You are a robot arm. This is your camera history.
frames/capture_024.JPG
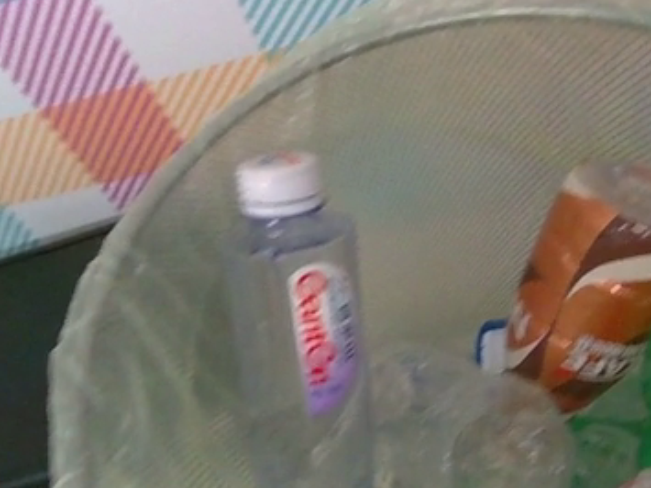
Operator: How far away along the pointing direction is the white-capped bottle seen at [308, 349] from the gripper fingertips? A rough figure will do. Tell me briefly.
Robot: 15 centimetres or so.
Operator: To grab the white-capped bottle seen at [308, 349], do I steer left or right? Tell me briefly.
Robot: Left, I think.
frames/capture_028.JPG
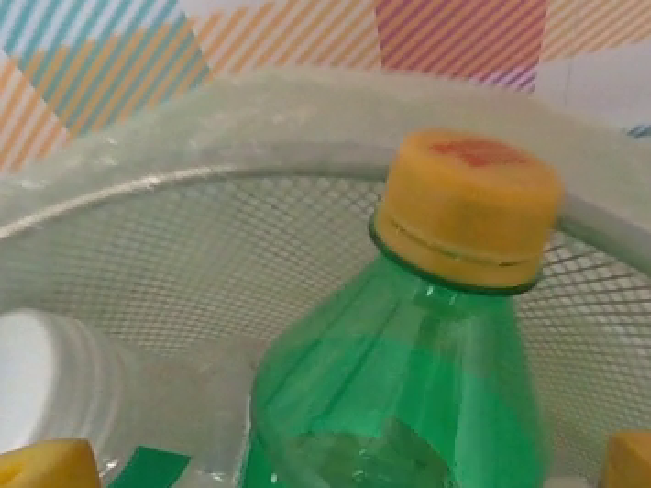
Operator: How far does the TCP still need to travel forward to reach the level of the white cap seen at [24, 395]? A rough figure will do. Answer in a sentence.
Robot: The white cap seen at [24, 395] is 5 centimetres ahead.
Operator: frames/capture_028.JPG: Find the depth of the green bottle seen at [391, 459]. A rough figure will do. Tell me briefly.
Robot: Maybe 12 centimetres.
